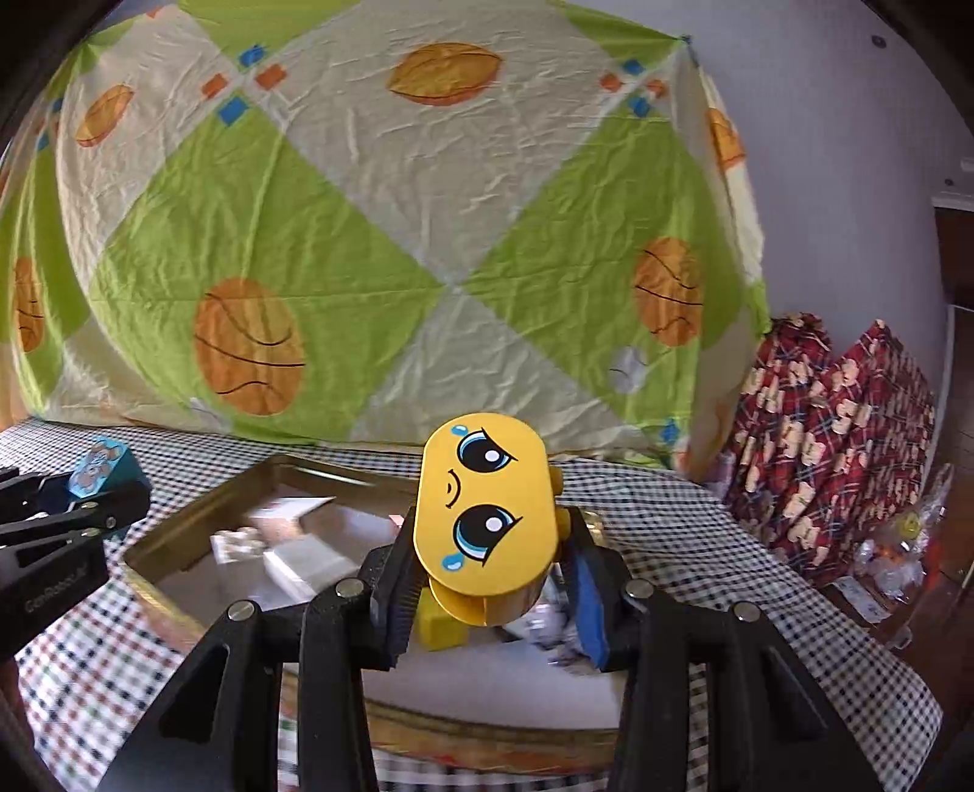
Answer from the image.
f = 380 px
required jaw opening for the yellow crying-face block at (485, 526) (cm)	3.8
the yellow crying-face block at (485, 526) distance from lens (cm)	9.5
